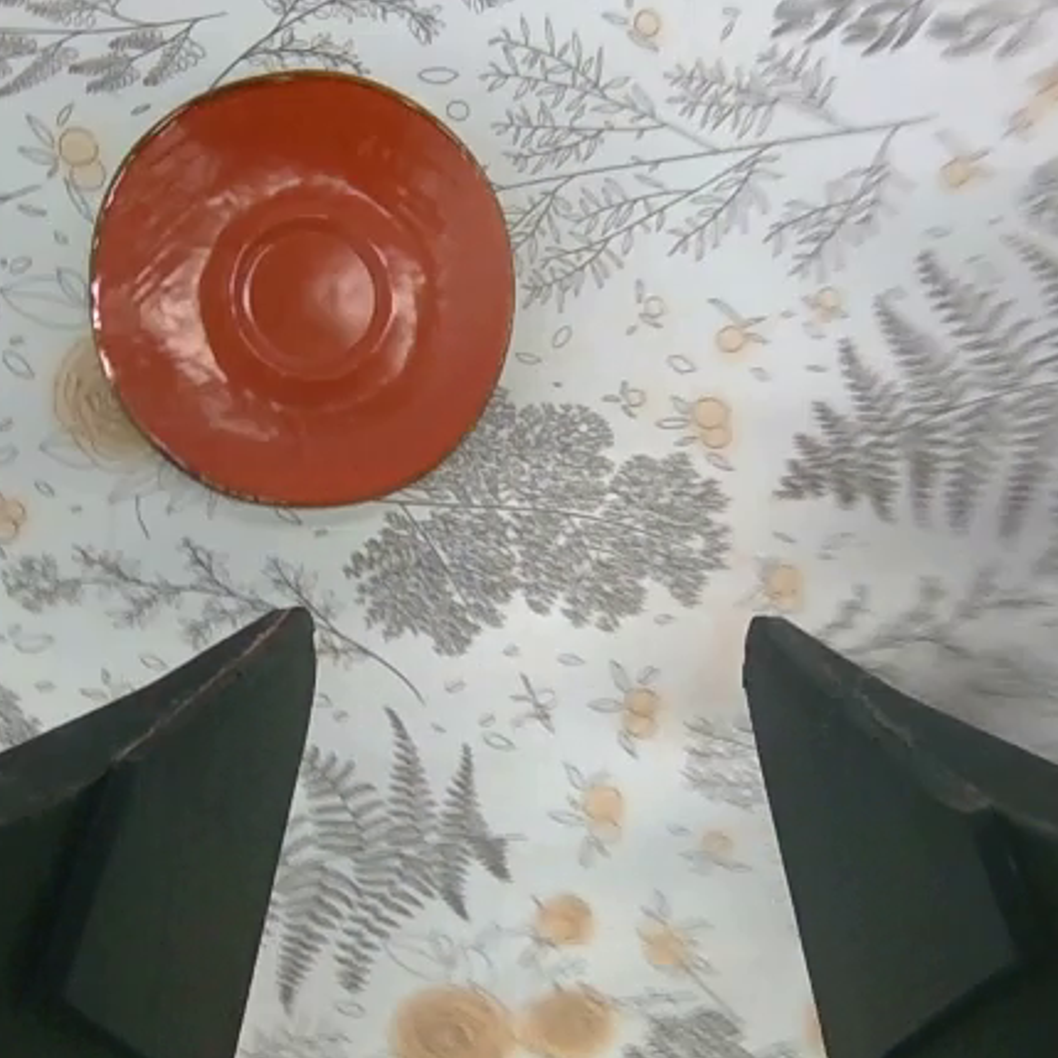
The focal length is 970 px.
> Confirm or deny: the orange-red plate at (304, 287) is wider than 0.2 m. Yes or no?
No.
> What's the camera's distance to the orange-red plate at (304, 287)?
About 0.274 m from the camera.
